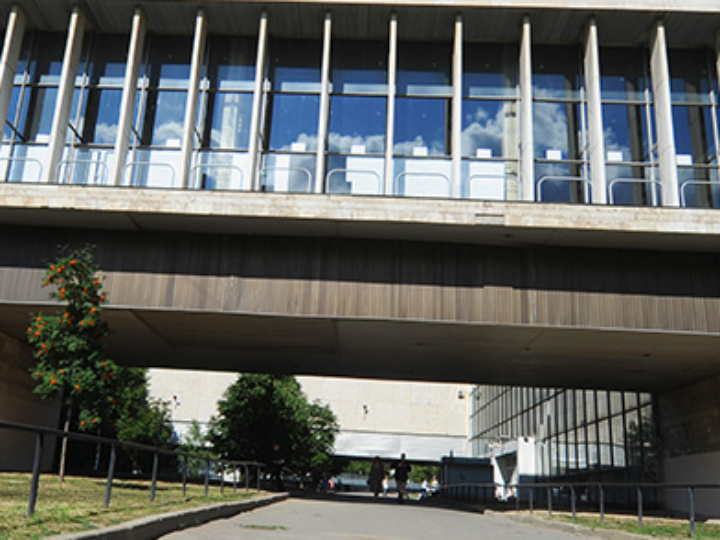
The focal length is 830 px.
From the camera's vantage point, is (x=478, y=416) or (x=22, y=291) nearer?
(x=22, y=291)

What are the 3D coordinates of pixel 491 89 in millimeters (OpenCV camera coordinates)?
(3502, -4914, 22464)

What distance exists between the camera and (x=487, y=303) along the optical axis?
1925cm

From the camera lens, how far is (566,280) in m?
19.2

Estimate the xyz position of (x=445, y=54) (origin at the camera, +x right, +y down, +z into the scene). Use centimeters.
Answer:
(233, -600, 2287)

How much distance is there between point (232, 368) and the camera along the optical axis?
30314mm

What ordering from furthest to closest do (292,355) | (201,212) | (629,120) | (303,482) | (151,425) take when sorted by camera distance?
(303,482)
(151,425)
(292,355)
(629,120)
(201,212)

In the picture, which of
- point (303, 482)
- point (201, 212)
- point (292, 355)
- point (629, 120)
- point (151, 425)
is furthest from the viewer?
point (303, 482)

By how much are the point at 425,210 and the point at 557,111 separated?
644cm

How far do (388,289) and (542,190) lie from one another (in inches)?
178

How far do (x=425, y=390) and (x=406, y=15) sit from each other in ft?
180

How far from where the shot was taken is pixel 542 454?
40275 millimetres

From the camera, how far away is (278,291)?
1914 cm

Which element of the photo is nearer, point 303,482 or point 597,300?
point 597,300

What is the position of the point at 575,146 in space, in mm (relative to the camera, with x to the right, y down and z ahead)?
(5576, -3272, 21999)

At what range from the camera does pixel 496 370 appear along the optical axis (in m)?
27.6

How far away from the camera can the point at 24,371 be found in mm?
24689

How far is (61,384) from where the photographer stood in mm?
17591

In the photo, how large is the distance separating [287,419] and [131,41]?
2709cm

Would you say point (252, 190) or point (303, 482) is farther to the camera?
point (303, 482)

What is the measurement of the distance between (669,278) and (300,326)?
28.7 ft

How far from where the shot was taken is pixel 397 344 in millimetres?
23432

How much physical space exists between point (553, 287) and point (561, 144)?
4.65 metres
